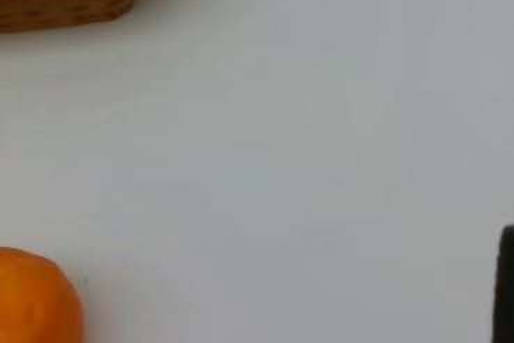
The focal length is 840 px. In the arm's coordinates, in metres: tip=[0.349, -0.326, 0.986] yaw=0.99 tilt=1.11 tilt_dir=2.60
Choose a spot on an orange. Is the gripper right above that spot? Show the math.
Orange: at (3, 311)
Going straight down, the gripper lands: below the picture
Error right in the picture ≈ -0.095 m
Error up in the picture ≈ 0.099 m
Picture right, in the arm's axes = (cos(yaw), sin(yaw)) = (cos(0.99), sin(0.99)) = (0.549, 0.836)
Picture up, in the arm's axes = (-sin(yaw), cos(yaw)) = (-0.836, 0.549)
Move = error right × picture right + error up × picture up = -0.095 × (0.549, 0.836) + 0.099 × (-0.836, 0.549) = (-0.135, -0.025) m
Goal = tip + move = (0.349, -0.326) + (-0.135, -0.025) = (0.214, -0.351) m
Distance to move = √((-0.135)² + (-0.025)²) = 0.137 m
Lined up (within 0.02 m)? 0.137 ≥ 0.02, so no
